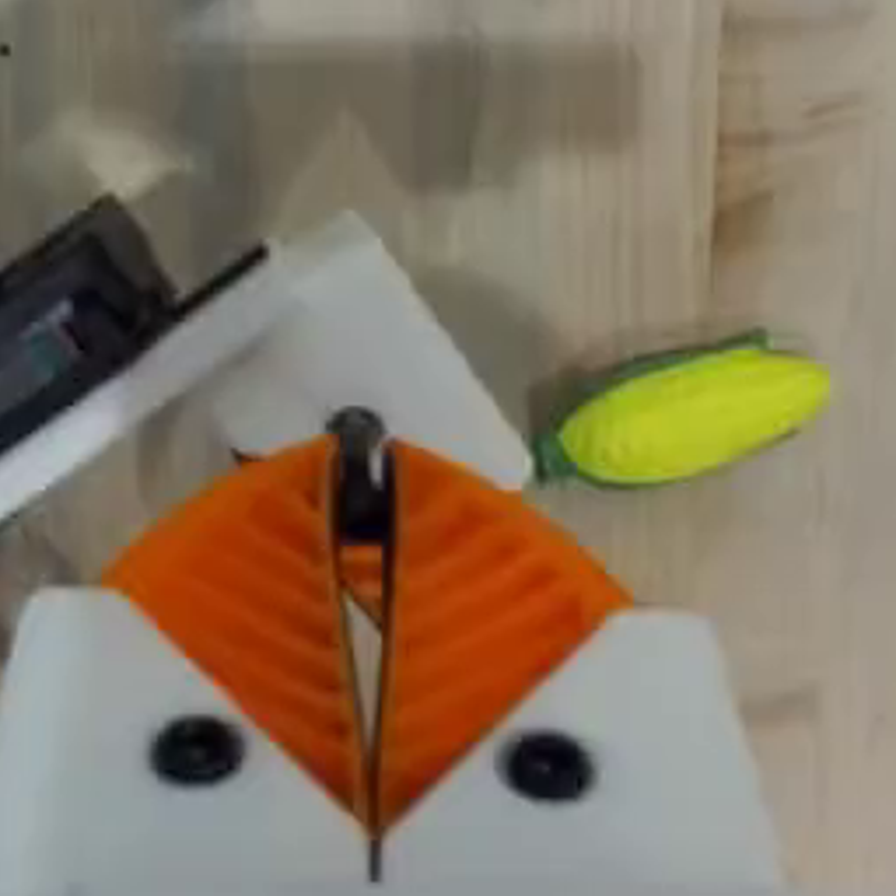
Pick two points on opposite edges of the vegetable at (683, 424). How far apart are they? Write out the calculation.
Real span ~ 3.7 cm
Edges: (668, 353), (694, 472)
Span in the image = sqrt((694 - 668)**2 + (472 - 353)**2) = 122 px
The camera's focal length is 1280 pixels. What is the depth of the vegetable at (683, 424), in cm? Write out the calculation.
Depth = focal length * real span / span in the image = 1280 * 3.7 / 122 = 38.8 cm
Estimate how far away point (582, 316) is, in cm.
39.9
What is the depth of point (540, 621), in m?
0.150
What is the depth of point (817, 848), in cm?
45.0
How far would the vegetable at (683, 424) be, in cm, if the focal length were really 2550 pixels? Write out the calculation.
Depth = focal length * real span / span in the image = 2550 * 3.7 / 122 = 77.3 cm
